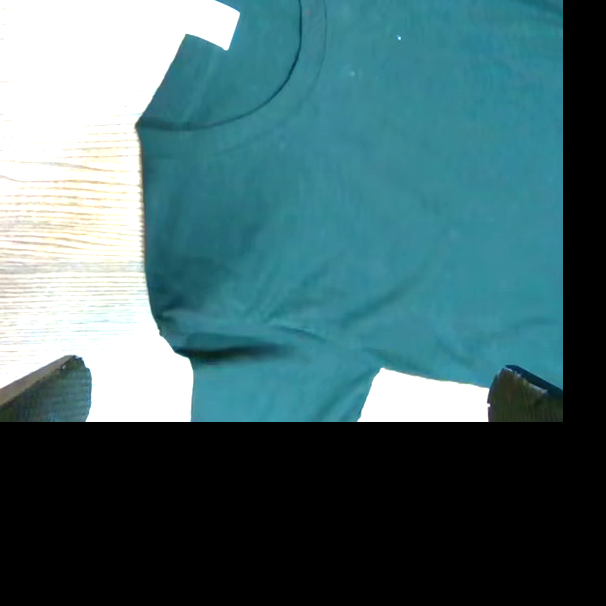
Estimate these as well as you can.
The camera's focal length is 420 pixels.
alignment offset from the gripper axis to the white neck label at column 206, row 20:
Left 6.3 centimetres and up 7.5 centimetres
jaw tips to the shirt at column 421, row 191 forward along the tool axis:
27.6 centimetres
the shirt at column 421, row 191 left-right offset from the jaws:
Right 11.2 centimetres
